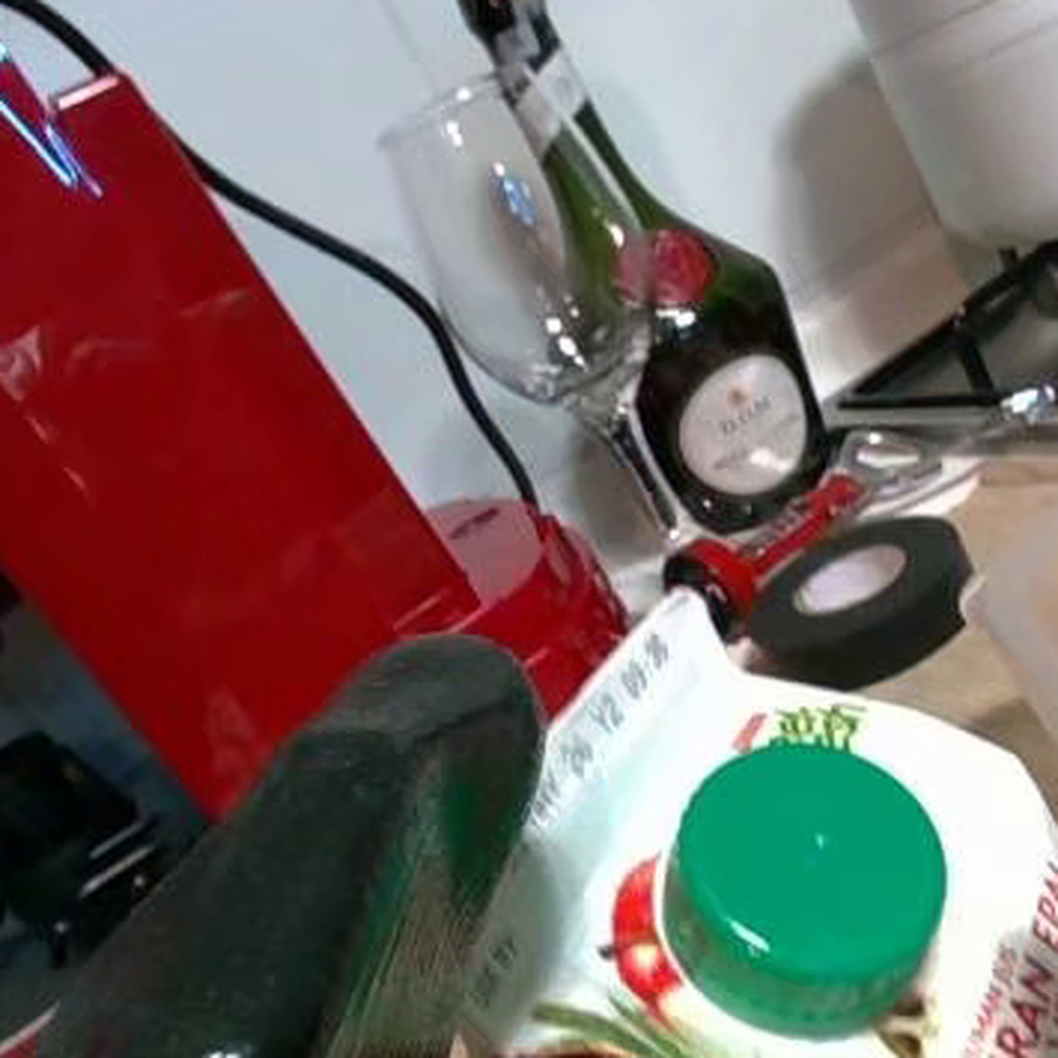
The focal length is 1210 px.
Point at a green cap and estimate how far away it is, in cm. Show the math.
Location: (806, 883)
Opposite edges: (740, 1014), (866, 760)
Size in pixels = sqrt((866 - 740)**2 + (1014 - 760)**2) = 284 px
Actual size ~ 2.8 cm
Distance from the camera = focal length * actual size / size in pixels = 1210 * 2.8 / 284 = 11.9 cm
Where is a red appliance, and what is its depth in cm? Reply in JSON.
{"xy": [10, 311], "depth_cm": 27.9}
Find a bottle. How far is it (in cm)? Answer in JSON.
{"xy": [725, 400], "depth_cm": 48.0}
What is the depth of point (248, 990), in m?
0.06
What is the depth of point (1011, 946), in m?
0.12
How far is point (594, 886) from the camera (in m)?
0.12
